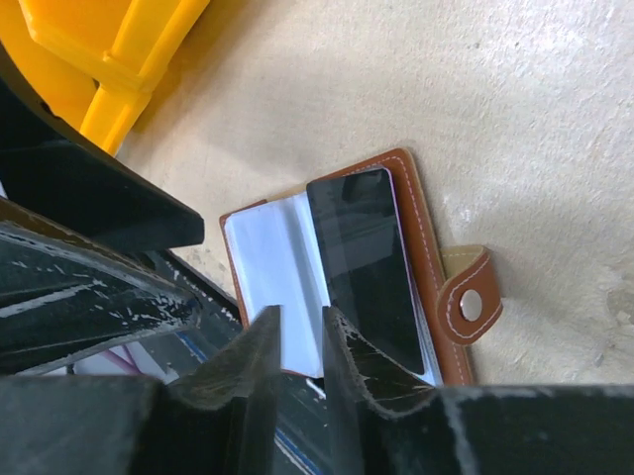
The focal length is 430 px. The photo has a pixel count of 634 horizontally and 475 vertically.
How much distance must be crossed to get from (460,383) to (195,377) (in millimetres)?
124

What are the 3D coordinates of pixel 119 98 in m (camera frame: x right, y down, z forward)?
(-0.124, -0.087, 0.267)

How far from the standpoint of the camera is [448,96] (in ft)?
0.506

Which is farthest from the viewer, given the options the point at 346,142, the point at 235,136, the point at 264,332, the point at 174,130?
the point at 174,130

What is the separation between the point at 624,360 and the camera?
13.3cm

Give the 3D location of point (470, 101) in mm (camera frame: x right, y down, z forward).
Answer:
(52, -47, 149)

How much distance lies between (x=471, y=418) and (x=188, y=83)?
0.288 metres

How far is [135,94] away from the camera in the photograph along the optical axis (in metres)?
0.260

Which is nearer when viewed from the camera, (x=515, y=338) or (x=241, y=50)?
(x=515, y=338)

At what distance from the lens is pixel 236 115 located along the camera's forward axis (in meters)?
0.249

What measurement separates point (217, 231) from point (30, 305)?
17.6cm

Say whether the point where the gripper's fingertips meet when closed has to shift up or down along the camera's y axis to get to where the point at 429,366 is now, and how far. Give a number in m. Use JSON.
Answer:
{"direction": "down", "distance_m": 0.024}

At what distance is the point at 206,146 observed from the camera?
0.281 metres

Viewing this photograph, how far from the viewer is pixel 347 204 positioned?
7.33 inches

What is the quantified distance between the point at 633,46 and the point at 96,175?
0.186 m

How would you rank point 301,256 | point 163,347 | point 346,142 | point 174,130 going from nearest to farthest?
point 346,142 → point 301,256 → point 174,130 → point 163,347

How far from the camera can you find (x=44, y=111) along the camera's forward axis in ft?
0.551

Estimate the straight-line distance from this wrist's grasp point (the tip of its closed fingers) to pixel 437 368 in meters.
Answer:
0.065

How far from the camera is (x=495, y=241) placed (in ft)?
0.504

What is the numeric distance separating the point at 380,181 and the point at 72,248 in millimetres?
110

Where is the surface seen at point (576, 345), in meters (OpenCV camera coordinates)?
(0.085, 0.036, 0.142)

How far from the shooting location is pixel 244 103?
240 mm

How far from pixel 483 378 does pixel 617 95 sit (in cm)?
10.7

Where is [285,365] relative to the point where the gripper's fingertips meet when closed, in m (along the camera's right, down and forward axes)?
(-0.013, 0.045, 0.097)

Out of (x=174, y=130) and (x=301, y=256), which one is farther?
(x=174, y=130)

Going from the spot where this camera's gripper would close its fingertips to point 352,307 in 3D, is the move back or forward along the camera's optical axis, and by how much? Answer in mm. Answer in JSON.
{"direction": "forward", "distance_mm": 51}
